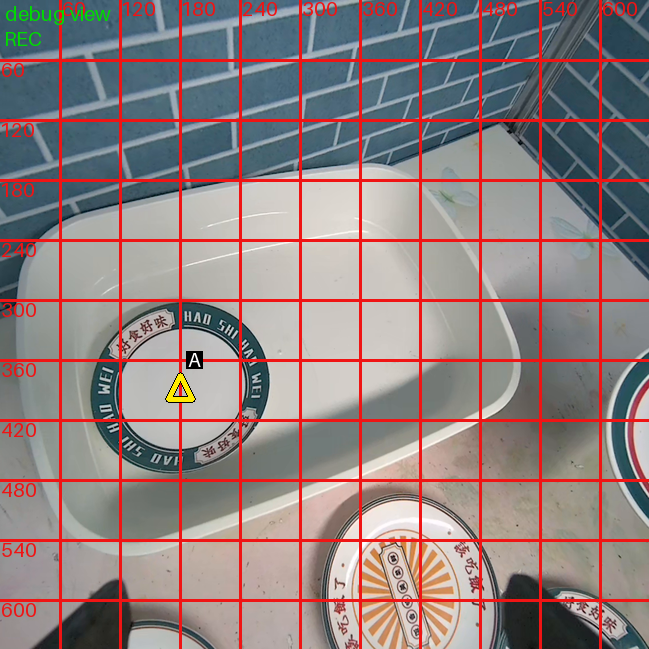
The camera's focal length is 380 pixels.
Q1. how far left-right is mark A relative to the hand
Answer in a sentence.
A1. The left/right displacement of mark A relative to the tool tip is 14.3 cm left.

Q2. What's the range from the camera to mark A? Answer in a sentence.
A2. Along the camera's viewing axis, mark A is 42.1 cm out.

